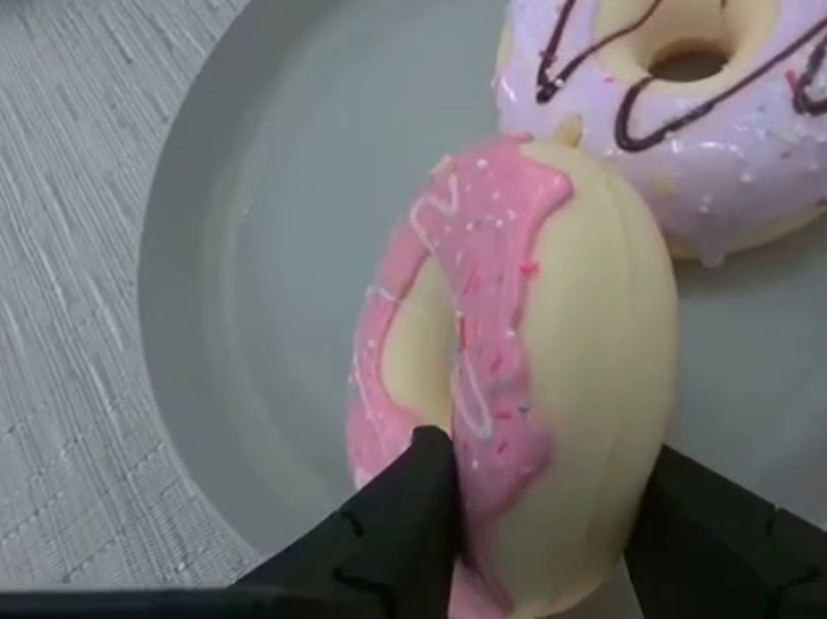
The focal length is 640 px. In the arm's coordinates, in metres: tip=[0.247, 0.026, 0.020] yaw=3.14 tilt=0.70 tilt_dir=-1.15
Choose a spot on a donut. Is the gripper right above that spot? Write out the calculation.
Donut: pixel (518, 336)
Going straight down, the gripper lands at: (535, 452)
Gap right in the image ≈ 0.006 m (as if seen from straight overhead; perspective puts the point's pixel left of the landing spot)
Gap up in the image ≈ 0.012 m
Image right, in the arm's axes = (cos(yaw), sin(yaw)) = (cos(3.14), sin(3.14)) = (-1.000, 0.002)
Image up, in the arm's axes = (-sin(yaw), cos(yaw)) = (-0.002, -1.000)
Move = gap right × image right + gap up × image up = 0.006 × (-1.000, 0.002) + 0.012 × (-0.002, -1.000) = (-0.006, -0.012) m
New position = tip + move = (0.247, 0.026) + (-0.006, -0.012) = (0.241, 0.014) m
Length of the move = √((-0.006)² + (-0.012)²) = 0.013 m
Lined up (within 0.02 m)? 0.013 < 0.02, so yes
